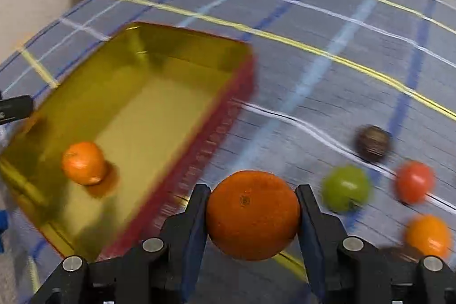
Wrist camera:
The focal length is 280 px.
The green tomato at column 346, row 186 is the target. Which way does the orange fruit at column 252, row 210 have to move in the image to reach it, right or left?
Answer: Right.
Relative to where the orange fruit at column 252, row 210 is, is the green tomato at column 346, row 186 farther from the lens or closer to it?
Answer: Farther.
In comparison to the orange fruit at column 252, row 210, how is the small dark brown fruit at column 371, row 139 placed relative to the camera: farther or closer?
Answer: Farther.
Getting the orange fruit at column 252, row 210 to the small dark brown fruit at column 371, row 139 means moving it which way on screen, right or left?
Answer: Right.
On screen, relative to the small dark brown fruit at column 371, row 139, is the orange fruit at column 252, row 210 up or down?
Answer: Down.
